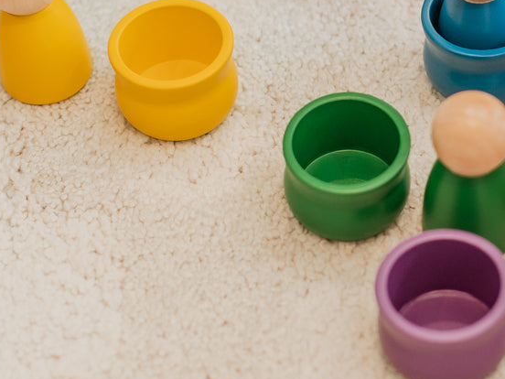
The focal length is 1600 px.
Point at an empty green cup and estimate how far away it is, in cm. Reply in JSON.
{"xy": [347, 166], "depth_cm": 64.1}
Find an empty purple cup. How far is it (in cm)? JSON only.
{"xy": [444, 308], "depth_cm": 59.7}
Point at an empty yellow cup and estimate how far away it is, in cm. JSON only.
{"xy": [174, 68], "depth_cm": 67.0}
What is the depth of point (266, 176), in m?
0.64
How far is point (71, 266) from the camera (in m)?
0.61
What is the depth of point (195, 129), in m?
0.64
